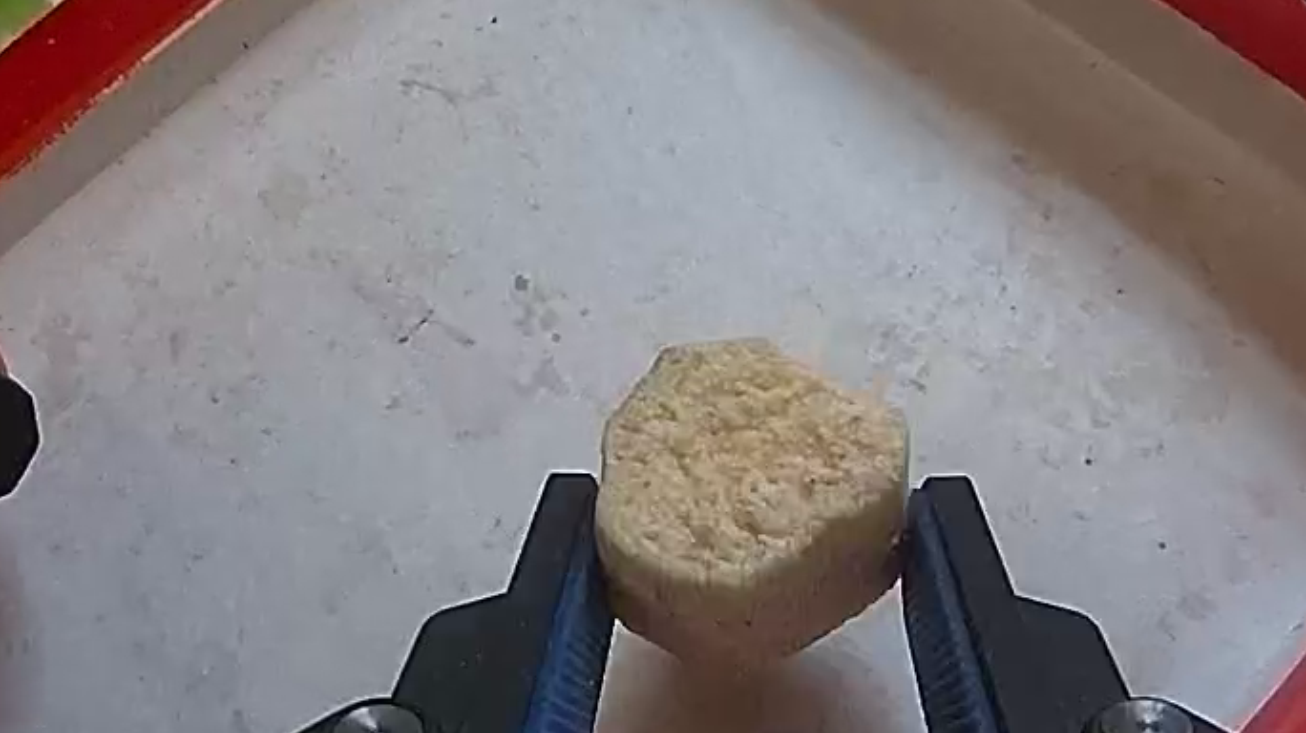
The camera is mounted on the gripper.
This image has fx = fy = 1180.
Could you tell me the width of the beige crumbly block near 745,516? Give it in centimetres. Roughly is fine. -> To fit around the beige crumbly block near 745,516, the fingers should spread 3 centimeters.
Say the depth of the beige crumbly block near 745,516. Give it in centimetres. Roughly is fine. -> The range from the camera to the beige crumbly block near 745,516 is 10 centimeters.
